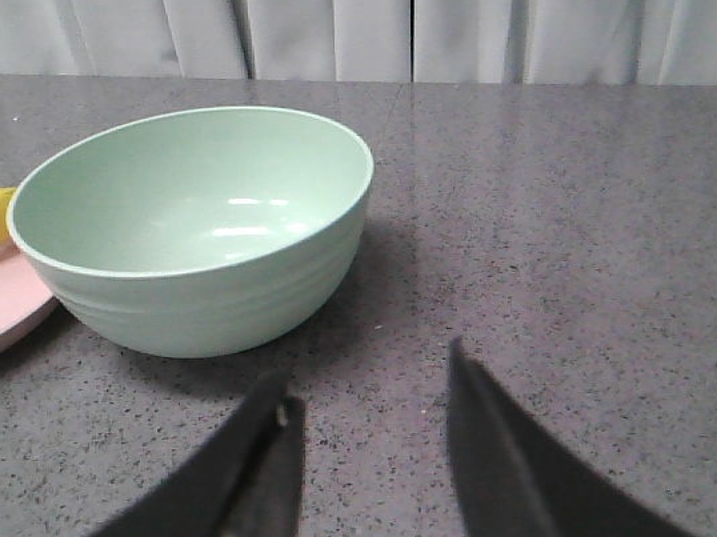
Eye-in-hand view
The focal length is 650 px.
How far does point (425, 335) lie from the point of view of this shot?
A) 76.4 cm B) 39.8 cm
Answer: B
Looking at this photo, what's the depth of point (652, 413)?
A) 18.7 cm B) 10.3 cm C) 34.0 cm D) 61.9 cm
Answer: C
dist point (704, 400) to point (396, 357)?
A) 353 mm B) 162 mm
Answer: B
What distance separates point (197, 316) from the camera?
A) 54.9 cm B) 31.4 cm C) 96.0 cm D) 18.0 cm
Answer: B
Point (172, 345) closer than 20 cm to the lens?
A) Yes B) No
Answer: B
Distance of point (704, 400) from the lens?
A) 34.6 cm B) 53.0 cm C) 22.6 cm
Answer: A
